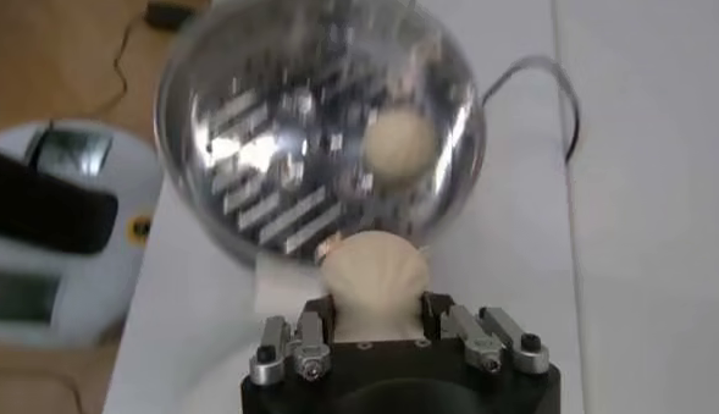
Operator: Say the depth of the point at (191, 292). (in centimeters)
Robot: 50.1
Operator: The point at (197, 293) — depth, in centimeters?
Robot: 50.1
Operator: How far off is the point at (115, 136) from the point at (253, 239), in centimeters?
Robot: 94.8
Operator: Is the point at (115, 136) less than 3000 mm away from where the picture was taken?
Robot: Yes
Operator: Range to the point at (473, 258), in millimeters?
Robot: 582
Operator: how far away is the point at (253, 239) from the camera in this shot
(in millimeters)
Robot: 382
